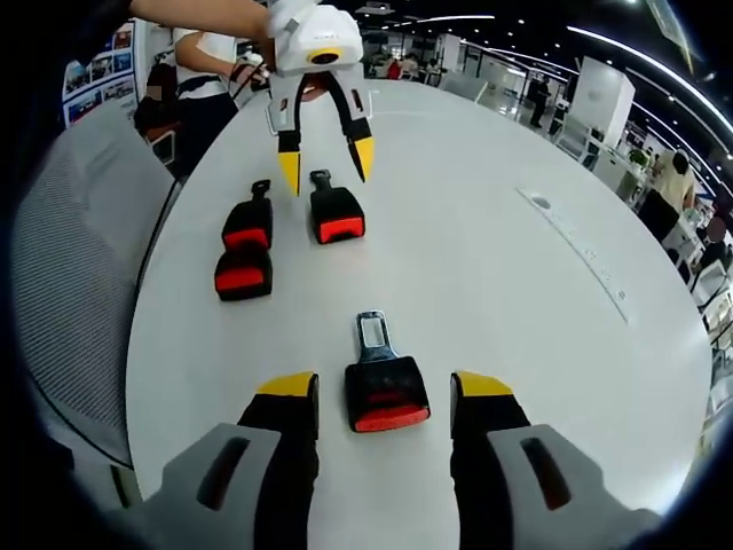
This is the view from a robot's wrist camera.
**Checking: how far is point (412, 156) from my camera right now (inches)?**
Maybe 15.2in.

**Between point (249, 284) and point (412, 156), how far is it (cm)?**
That's roughly 34.1cm.

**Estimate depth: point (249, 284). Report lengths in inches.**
I'd say 7.3in.

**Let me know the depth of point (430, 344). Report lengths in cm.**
That's 18.5cm.

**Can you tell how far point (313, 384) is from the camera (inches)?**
3.7in.

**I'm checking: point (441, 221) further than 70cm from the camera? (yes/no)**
no

